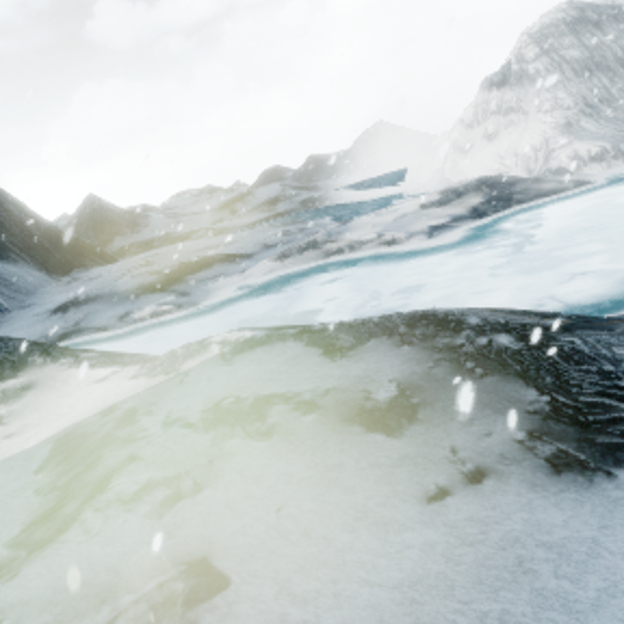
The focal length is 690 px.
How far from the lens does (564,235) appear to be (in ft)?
47.4

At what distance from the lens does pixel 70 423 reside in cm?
698

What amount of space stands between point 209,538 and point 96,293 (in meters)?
14.9

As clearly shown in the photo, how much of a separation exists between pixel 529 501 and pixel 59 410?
5170mm

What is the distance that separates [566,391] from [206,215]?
4070 centimetres

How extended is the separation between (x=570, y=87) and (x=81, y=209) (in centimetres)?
3012

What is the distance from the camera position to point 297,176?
63501mm

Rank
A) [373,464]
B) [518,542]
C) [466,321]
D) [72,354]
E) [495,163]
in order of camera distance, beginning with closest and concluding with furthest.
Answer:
[518,542] < [373,464] < [466,321] < [72,354] < [495,163]

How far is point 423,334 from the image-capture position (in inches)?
251

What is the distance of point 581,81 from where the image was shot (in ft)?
80.0

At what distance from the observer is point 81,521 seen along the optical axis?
475 cm

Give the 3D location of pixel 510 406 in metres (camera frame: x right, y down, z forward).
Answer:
(1.32, 0.66, 5.29)

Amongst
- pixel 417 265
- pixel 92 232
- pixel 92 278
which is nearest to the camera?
pixel 417 265

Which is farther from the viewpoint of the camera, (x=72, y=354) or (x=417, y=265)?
(x=417, y=265)

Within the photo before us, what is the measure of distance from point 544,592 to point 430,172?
86.4 ft

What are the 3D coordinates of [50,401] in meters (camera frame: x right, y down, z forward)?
(-3.12, 1.08, 7.83)

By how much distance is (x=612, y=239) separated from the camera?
13178 millimetres

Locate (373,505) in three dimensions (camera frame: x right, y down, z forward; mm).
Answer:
(331, 1178, 4413)

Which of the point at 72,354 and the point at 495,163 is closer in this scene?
the point at 72,354

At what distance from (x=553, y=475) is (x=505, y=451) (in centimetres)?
34

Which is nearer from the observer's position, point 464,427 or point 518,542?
point 518,542

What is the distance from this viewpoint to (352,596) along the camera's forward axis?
11.9ft

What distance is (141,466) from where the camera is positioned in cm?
529
